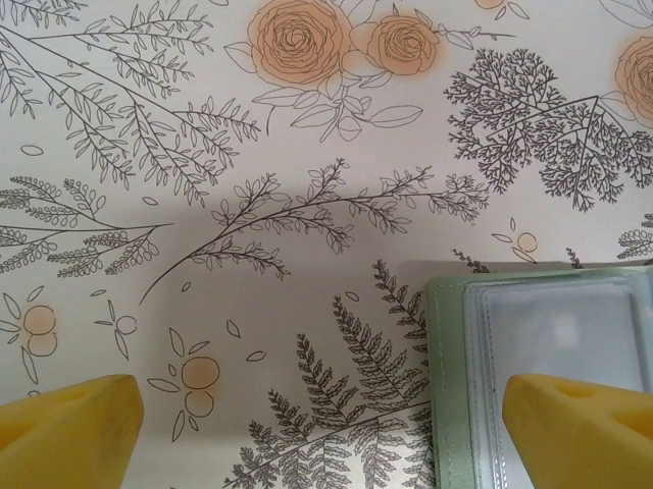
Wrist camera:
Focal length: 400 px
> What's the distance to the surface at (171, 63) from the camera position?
15.1 centimeters
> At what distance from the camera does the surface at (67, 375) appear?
13.3 centimeters
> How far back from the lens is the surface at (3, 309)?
13.5 centimeters
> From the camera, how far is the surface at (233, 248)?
14.1 centimeters
